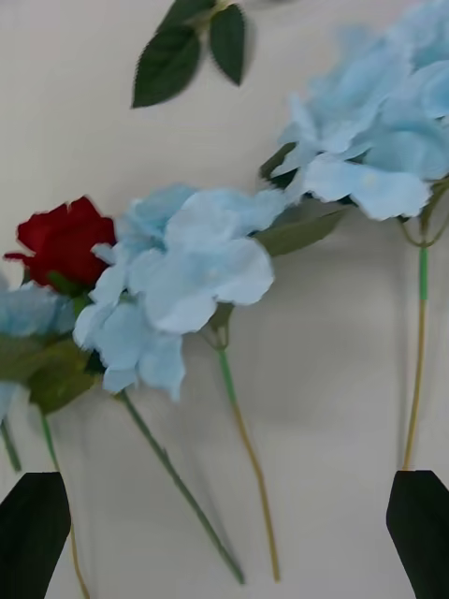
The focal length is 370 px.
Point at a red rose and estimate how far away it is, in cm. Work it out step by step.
Pixel: (65, 240)
Endpoints: (35, 281), (94, 208)
Size in the image = sqrt((94 - 35)**2 + (281 - 208)**2) = 94 px
Actual size ~ 6.5 cm
Depth = focal length * actual size / size in the image = 370 * 6.5 / 94 = 25.6 cm
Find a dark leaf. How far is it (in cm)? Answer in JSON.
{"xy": [172, 59], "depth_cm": 29.0}
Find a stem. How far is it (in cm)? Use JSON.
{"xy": [161, 454], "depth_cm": 27.8}
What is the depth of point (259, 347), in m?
0.27
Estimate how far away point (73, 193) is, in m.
0.34
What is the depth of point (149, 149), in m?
0.31
